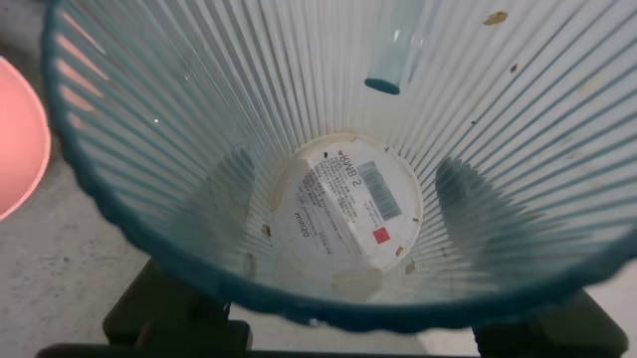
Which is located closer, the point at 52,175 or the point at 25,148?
the point at 25,148

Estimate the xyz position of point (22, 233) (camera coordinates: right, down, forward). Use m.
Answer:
(-0.263, 0.045, 0.286)

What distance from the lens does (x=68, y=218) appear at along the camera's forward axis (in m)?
0.309

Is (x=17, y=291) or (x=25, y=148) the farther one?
(x=17, y=291)

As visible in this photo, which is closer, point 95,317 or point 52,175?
point 52,175

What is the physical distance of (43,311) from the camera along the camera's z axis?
0.299 m

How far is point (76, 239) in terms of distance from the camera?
31.5cm

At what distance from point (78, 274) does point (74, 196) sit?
0.257 feet

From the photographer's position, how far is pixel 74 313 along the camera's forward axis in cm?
31.6

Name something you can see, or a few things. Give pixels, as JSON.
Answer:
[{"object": "cup", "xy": [338, 148]}]

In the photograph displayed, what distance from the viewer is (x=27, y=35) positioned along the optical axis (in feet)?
0.925

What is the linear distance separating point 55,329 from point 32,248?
8.3 cm

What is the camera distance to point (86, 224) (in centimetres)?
32.0

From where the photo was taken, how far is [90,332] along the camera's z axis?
326mm

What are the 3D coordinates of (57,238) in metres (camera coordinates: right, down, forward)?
(-0.246, 0.053, 0.304)

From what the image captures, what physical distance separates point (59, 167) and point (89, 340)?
6.98 inches

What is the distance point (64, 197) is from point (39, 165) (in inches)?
3.23

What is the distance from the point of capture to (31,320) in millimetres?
294
